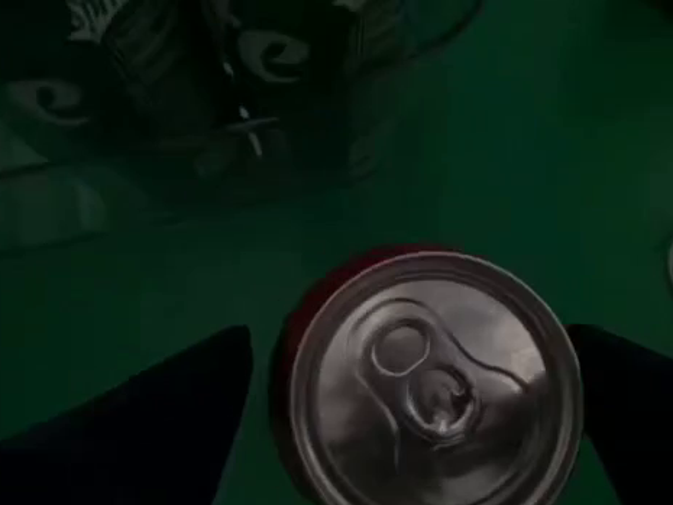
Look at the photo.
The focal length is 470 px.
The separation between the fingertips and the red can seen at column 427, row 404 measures 2.6 centimetres.
